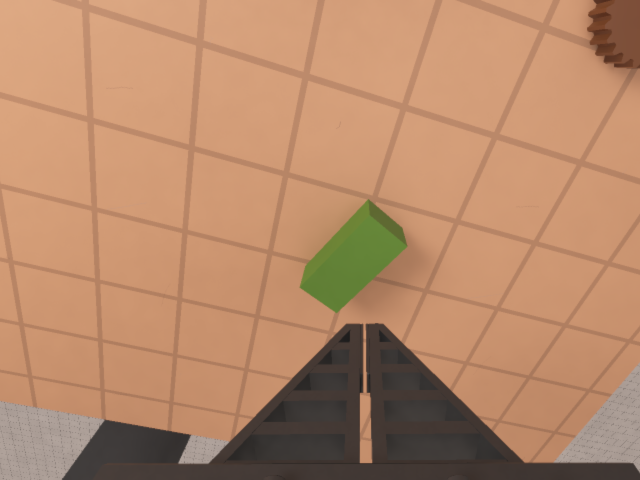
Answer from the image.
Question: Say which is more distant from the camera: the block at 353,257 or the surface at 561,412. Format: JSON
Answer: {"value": "surface at 561,412"}

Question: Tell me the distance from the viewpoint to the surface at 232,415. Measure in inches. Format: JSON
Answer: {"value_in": 11.5}

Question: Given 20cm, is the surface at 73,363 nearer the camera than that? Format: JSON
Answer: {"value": false}

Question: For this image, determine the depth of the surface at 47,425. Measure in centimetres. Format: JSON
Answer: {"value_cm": 141.4}

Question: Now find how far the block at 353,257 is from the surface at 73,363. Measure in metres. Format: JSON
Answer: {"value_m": 0.230}

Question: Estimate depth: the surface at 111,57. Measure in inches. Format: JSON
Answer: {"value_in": 7.2}

